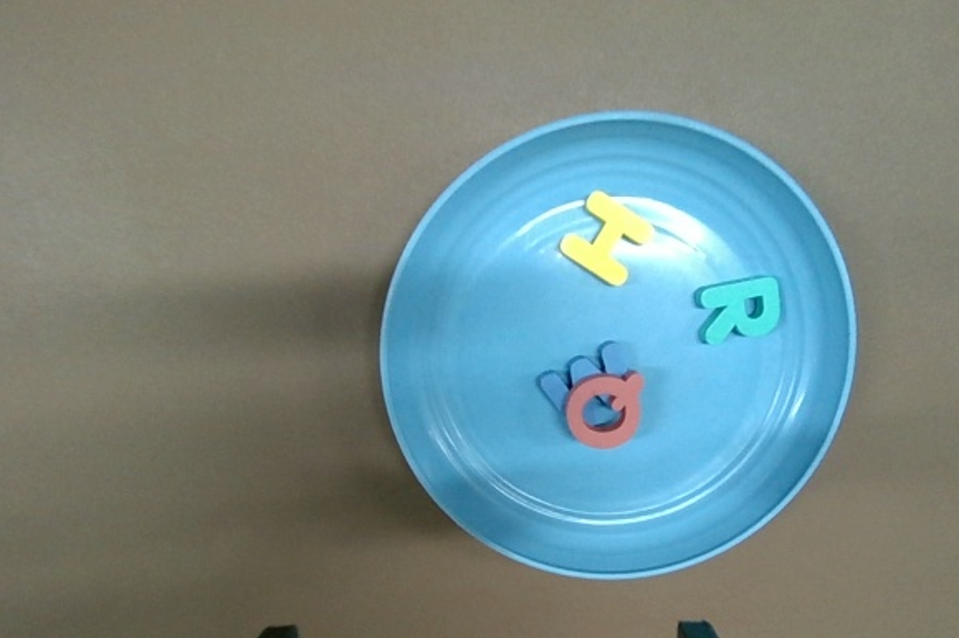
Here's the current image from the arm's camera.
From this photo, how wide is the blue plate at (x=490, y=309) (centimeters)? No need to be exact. 20 centimeters
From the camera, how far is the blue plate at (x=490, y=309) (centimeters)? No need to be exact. 28 centimeters
